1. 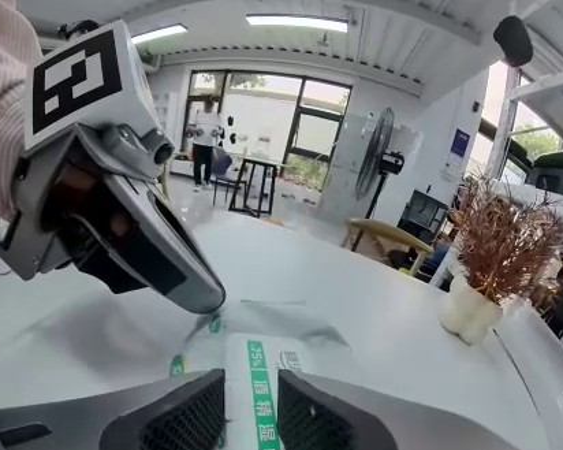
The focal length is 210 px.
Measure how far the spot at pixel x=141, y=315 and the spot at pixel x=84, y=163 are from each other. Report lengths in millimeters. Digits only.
145

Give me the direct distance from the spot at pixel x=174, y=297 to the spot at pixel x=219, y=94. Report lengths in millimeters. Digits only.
5197

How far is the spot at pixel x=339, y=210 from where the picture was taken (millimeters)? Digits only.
3686

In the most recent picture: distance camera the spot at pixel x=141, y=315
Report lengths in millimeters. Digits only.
153

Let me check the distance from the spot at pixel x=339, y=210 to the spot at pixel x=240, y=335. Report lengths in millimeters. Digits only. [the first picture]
3728

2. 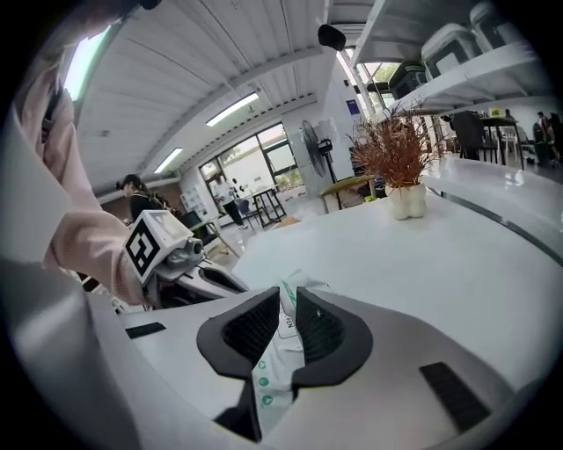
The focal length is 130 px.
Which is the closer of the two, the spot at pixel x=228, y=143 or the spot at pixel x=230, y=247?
spot at pixel x=230, y=247

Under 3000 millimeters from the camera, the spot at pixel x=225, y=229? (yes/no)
No

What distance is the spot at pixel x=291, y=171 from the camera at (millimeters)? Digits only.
3968

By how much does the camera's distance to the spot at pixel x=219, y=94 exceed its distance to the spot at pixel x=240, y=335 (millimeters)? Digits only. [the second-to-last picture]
4081

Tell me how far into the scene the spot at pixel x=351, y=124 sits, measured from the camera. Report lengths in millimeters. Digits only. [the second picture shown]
3033

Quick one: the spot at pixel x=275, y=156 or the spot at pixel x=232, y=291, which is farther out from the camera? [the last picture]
spot at pixel x=275, y=156

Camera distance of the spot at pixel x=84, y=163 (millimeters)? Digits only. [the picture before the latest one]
75

